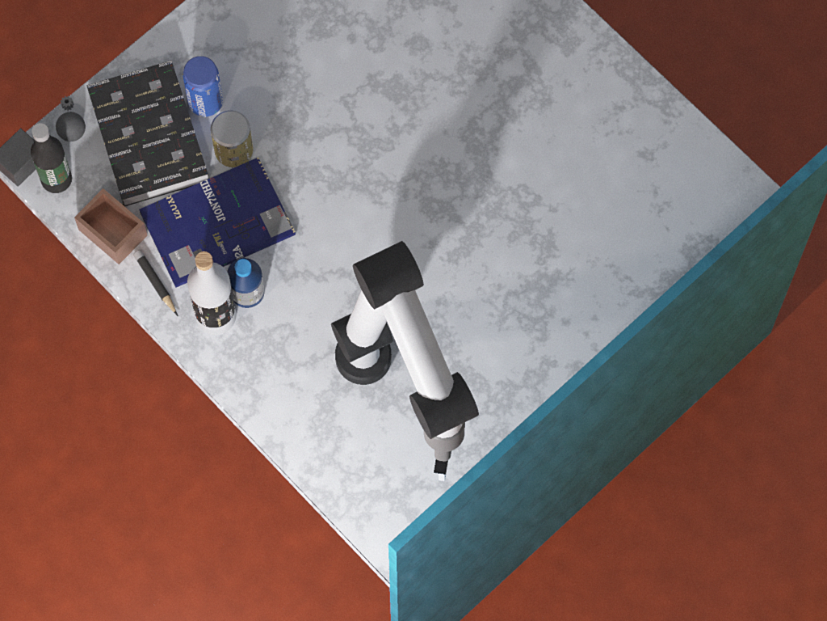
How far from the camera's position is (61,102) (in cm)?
502.8

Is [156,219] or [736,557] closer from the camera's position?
[156,219]

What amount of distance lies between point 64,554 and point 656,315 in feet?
5.129

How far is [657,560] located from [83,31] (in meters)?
1.734

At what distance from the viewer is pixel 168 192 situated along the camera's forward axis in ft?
16.351

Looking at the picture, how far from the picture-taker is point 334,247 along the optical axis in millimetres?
4948

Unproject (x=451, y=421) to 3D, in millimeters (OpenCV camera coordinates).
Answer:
(60, 178, 4212)

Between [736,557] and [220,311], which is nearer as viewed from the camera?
[220,311]

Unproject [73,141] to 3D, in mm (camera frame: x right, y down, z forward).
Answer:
(-646, -322, 4997)

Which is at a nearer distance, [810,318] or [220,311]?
[220,311]

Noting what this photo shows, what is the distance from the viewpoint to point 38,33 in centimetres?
585.9

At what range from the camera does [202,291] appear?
469.8cm

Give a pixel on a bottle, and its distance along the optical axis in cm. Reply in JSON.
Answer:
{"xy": [211, 295], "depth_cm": 470.5}

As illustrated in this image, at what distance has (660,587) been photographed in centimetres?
544.4

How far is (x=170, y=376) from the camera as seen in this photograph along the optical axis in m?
5.595

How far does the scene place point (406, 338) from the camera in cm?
415.9

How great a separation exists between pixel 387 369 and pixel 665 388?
628mm

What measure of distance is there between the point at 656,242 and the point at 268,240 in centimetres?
73.2
